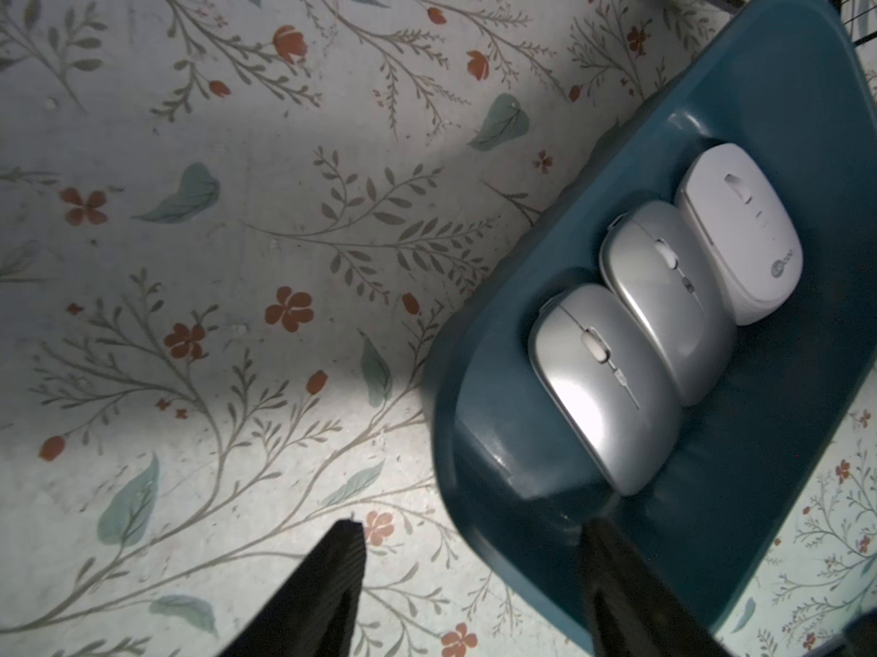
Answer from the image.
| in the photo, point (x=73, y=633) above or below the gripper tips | below |
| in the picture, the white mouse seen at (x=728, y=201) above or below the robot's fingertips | above |
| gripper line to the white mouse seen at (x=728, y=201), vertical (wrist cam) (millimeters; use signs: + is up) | 57 |
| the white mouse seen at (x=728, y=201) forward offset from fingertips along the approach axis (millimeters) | 134 |
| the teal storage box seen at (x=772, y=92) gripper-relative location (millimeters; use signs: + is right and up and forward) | [154, 104, 152] |
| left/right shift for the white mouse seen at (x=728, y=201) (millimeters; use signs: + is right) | 135 |
